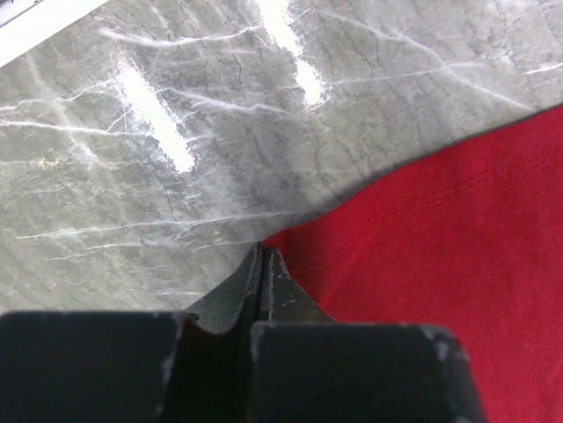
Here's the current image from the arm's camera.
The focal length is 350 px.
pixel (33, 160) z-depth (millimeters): 134
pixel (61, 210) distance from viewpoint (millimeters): 142
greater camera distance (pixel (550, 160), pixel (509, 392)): pixel (509, 392)
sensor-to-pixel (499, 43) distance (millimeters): 130
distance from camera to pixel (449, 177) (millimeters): 145
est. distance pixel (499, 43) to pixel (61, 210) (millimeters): 186
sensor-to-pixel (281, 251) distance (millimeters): 150
